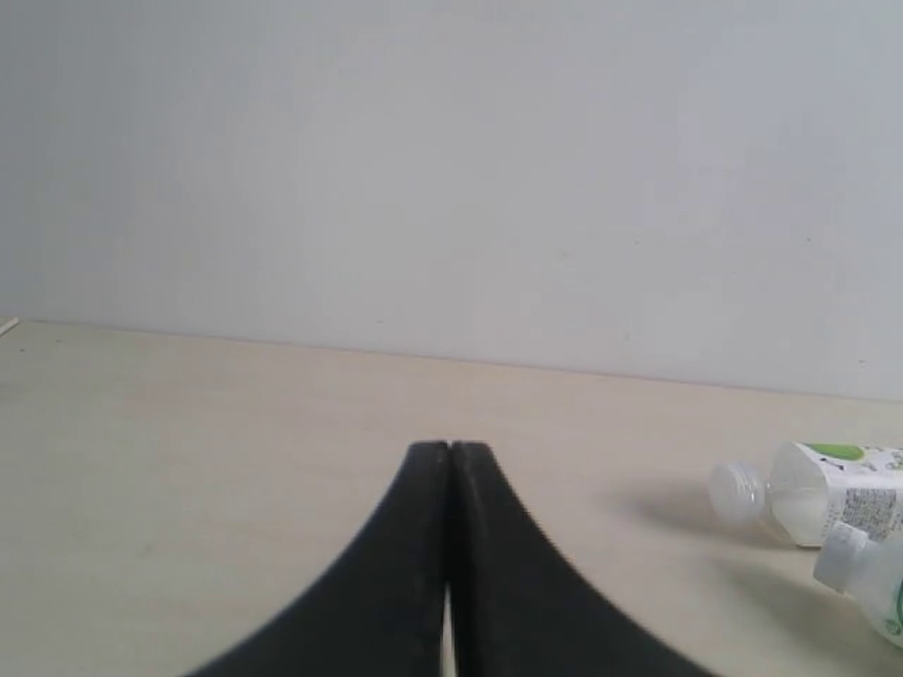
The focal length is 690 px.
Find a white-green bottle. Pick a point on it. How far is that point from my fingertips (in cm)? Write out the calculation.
Where the fingertips would meet: pixel (458, 492), depth ≈ 12.0 cm
White-green bottle: pixel (820, 485), depth ≈ 47.5 cm
Ahead = object depth - fingertip depth = 47.5 - 12.0 = 35.5 cm
Right of the fingertips ≈ 25.0 cm
Down from the fingertips ≈ 8.9 cm
Straight-line distance = √(ahead² + right² + down²) = √(35.5² + 25.0² + 8.9²) = 44.3 cm
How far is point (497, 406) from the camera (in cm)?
63.9
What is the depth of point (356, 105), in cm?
61.8
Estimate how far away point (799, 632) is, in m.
0.419
